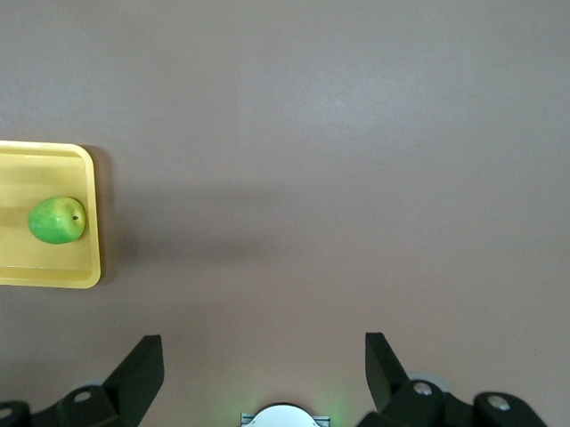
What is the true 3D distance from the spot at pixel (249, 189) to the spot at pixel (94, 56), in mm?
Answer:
Straight line: 344 millimetres.
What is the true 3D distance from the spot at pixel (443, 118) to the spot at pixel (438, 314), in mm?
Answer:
Straight line: 366 millimetres.
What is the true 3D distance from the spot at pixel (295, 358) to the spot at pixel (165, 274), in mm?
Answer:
Straight line: 306 millimetres.
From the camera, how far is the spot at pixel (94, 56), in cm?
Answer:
It's roughly 57.6 centimetres from the lens.
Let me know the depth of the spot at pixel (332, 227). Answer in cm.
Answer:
About 63.0 centimetres.
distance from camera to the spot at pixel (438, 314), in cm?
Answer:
It's roughly 66.2 centimetres from the lens.
